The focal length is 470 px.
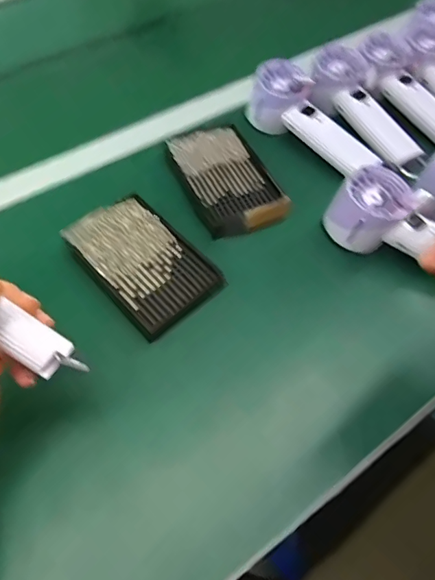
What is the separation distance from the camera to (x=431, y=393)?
1.617ft

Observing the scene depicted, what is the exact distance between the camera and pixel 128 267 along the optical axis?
0.438 meters

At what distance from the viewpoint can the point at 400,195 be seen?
45.5cm

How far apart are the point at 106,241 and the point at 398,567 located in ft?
1.439

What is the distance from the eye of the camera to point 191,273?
44.4cm

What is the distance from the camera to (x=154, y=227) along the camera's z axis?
46.0cm

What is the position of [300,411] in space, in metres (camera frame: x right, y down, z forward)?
(0.089, 0.130, 0.537)

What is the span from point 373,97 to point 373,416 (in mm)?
372

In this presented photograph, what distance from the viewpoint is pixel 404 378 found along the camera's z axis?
0.501m

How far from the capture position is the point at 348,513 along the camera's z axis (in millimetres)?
538

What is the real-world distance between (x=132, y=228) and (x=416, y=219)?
27.0cm

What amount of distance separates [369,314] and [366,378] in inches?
2.73

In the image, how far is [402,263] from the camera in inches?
18.36

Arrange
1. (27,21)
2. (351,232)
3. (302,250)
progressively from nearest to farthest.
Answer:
(351,232) < (302,250) < (27,21)

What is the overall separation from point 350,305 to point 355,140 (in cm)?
18.8

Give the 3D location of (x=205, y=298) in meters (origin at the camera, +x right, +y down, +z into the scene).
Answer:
(-0.012, 0.007, 0.444)

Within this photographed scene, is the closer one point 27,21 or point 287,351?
point 287,351

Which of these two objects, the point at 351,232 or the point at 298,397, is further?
the point at 298,397

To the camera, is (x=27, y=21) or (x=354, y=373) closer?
(x=354, y=373)

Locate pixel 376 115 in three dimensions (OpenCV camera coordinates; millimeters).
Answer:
(187, -207, 551)

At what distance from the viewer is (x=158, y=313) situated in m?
0.425

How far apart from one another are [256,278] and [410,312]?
0.157 metres

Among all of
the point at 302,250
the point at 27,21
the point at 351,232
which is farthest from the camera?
the point at 27,21
